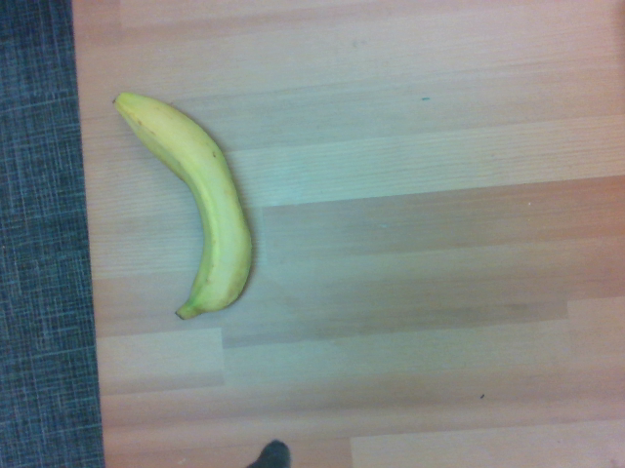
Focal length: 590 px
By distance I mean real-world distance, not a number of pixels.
The distance separating the spot at <356, 75> and the spot at <576, 269> is roughly 0.20 m.
The distance from the camera to the spot at <96, 76> is 0.43 m.
The camera depth at the spot at <438, 386> is 0.40 m.
The z-distance from the camera to the spot at <576, 269> is 0.40 m.
